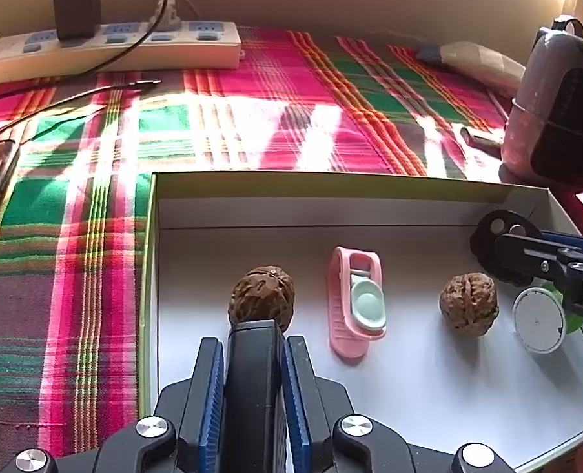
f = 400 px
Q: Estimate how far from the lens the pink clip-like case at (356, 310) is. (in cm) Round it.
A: Estimated at 15 centimetres.
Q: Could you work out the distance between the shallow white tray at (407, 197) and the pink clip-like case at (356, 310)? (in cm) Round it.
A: Somewhere around 8 centimetres.
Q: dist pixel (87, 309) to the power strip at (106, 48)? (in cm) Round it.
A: 25 centimetres
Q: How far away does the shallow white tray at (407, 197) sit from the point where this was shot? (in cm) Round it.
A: Around 20 centimetres.
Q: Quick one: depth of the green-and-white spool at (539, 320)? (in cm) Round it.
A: 16 centimetres.
